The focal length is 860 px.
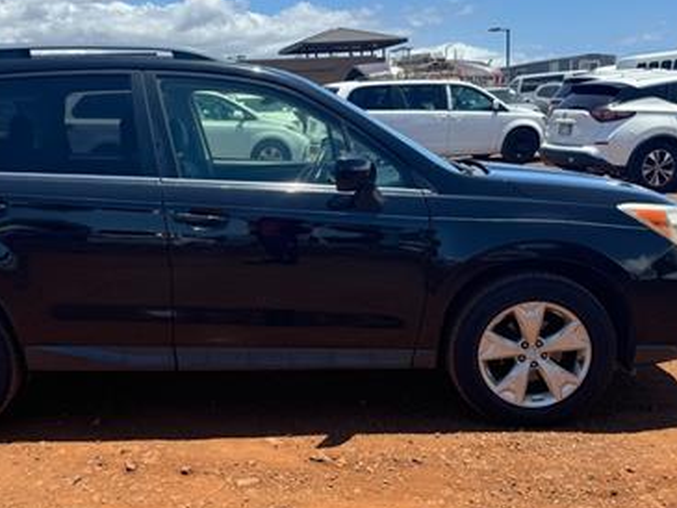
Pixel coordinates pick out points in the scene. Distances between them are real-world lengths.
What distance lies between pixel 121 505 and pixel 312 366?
3.69 feet

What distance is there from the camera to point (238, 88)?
413 cm

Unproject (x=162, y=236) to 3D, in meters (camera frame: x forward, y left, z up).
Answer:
(3.87, 0.81, 0.08)

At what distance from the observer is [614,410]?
14.5ft

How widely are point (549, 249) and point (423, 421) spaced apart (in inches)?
39.7

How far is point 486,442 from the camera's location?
398cm

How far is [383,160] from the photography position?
409 centimetres

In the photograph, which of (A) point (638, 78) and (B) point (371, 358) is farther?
(A) point (638, 78)

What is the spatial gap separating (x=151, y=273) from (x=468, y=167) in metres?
1.75

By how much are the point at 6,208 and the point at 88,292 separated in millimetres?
538

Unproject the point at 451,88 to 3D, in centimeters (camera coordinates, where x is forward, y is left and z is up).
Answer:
(1657, -211, 313)

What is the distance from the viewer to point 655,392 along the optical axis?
15.4 ft

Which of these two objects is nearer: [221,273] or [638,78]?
[221,273]

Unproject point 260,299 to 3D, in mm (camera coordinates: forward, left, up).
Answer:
(3954, 361, -210)

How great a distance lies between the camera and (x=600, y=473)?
370cm

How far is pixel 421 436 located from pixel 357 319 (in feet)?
2.02

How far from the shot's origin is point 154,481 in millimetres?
3558

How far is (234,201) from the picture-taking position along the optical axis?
12.9ft

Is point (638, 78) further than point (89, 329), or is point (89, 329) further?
point (638, 78)

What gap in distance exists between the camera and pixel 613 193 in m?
4.25

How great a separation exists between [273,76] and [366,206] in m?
0.80
